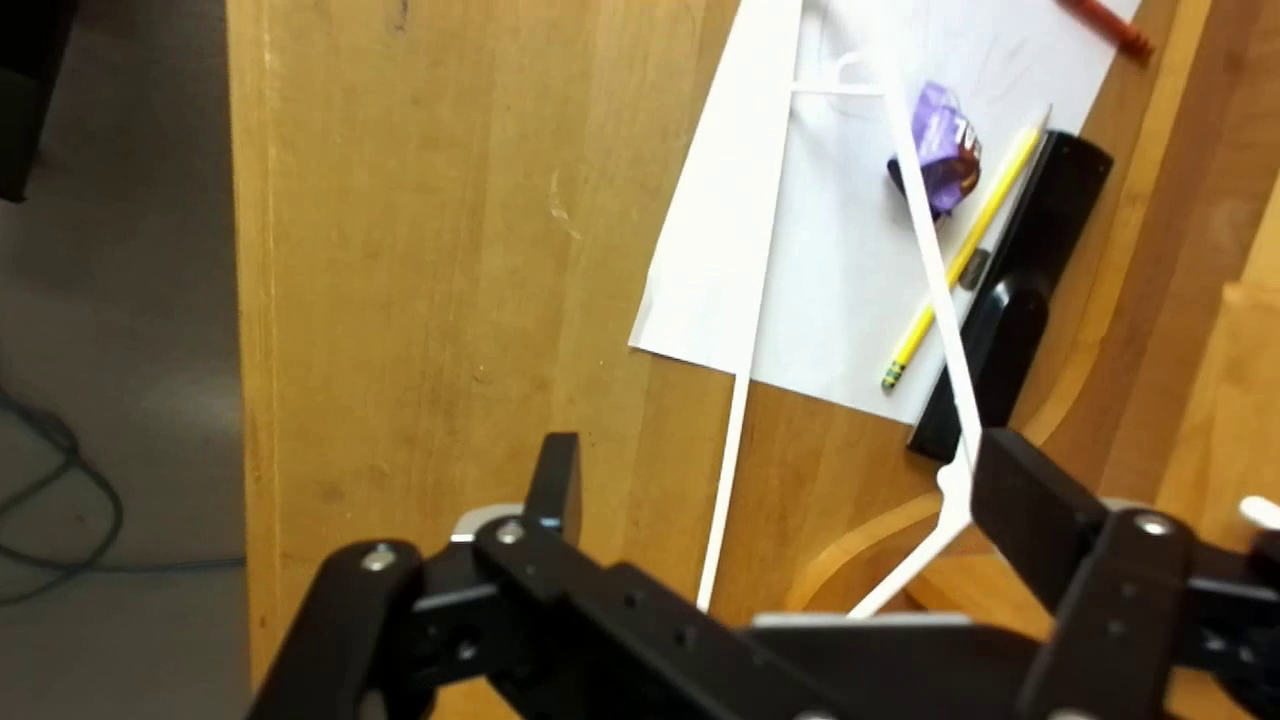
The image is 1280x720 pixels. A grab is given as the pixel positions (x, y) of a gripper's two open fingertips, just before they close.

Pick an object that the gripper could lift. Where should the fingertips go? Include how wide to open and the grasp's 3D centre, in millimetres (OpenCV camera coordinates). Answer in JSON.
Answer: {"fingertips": [[905, 343], [948, 248]], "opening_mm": 56, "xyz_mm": [155, -38, 404]}

